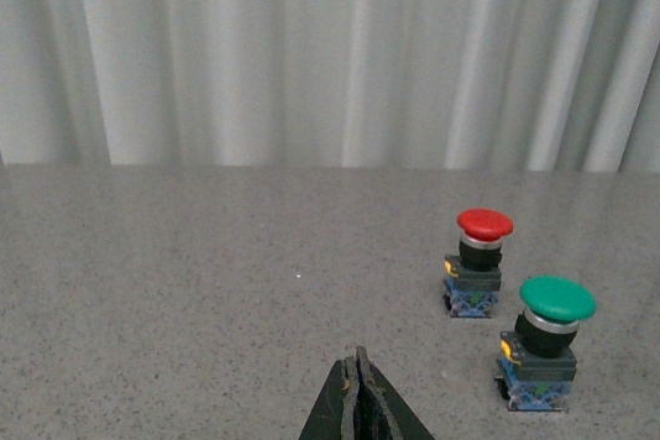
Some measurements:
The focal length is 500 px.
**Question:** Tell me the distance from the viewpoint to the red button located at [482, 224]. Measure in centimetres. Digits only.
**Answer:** 34.2

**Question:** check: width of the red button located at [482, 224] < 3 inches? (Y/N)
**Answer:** Y

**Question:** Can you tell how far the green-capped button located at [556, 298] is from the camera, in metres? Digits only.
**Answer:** 0.262

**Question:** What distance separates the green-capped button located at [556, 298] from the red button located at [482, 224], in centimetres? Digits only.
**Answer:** 9.3

